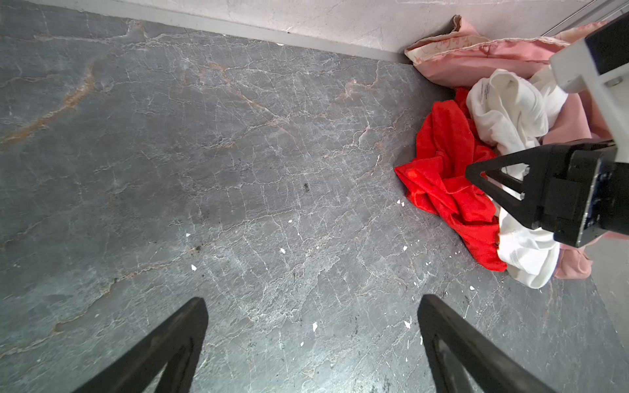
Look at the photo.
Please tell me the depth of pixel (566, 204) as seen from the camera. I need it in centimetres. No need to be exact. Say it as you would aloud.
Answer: Sixteen centimetres
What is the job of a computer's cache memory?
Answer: It keeps frequently used data close to the processor so that it can be reached quickly.
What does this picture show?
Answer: A robot gripper reaches over a pile of red, white and pink cloths on a grey, marble-patterned surface scattered with small white specks, with two dark fingers visible at the bottom edge.
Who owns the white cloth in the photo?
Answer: The photo doesn't show who owns the white cloth, so I can't tell.
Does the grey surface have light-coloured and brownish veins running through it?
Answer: Yes, it does.
